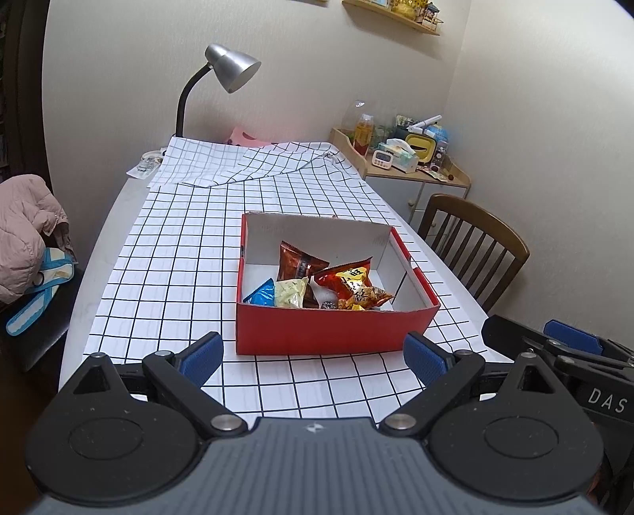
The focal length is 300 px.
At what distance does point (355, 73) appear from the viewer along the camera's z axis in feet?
3.509

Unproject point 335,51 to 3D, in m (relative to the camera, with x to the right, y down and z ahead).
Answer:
(0.091, -0.869, 0.987)

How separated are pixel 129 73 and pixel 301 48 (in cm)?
67.1

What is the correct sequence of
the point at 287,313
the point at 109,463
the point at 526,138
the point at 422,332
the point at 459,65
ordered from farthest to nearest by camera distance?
the point at 459,65 > the point at 526,138 > the point at 422,332 > the point at 287,313 > the point at 109,463

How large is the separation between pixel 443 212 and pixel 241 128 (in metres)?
0.891

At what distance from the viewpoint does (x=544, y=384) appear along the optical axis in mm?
65

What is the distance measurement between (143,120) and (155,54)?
268 mm

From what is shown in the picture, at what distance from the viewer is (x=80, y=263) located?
3.753 feet

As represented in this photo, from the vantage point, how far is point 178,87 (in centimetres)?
88.7

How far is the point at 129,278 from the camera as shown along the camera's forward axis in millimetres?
459

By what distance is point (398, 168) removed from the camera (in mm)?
1127

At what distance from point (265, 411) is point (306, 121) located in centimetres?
113.7

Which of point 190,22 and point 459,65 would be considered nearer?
point 190,22

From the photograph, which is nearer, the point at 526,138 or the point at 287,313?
the point at 287,313

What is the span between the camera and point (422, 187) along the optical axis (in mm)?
1152

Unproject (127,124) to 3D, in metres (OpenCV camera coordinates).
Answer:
(-0.723, -0.541, 0.895)

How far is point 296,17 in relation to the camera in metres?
0.847
